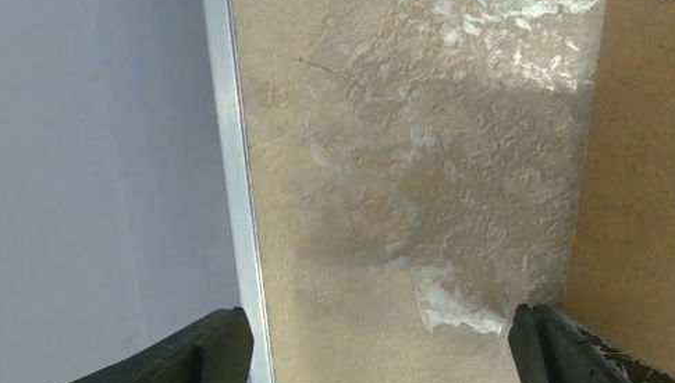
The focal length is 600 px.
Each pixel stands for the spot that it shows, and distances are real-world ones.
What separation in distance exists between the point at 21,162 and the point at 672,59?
6.23 inches

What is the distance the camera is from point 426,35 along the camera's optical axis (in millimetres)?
141

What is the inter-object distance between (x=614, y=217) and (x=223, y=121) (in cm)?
11.1

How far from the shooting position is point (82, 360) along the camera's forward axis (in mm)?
186

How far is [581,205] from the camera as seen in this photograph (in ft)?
0.439

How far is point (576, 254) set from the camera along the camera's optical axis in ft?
0.450

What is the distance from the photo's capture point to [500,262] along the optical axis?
5.77 inches

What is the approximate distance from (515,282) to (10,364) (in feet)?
0.435

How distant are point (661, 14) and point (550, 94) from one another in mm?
28

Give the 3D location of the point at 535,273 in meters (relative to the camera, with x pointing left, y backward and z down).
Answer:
(-0.049, -0.143, 0.020)

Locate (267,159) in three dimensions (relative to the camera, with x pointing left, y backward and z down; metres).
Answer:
(0.018, -0.170, -0.009)

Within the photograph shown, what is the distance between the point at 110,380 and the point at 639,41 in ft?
0.389

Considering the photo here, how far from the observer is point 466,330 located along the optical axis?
0.511 feet

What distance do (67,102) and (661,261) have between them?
0.160m

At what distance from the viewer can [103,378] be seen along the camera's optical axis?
100mm

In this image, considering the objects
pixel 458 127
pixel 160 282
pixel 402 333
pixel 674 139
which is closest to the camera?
pixel 674 139

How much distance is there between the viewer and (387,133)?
152 mm

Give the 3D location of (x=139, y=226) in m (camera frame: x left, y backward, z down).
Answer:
(0.062, -0.200, 0.011)

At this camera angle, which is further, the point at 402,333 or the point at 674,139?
the point at 402,333

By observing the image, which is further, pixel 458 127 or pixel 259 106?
pixel 259 106

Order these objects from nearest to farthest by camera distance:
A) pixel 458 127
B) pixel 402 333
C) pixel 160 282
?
1. pixel 458 127
2. pixel 402 333
3. pixel 160 282

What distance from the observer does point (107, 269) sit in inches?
7.56

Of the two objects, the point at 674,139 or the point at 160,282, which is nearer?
the point at 674,139
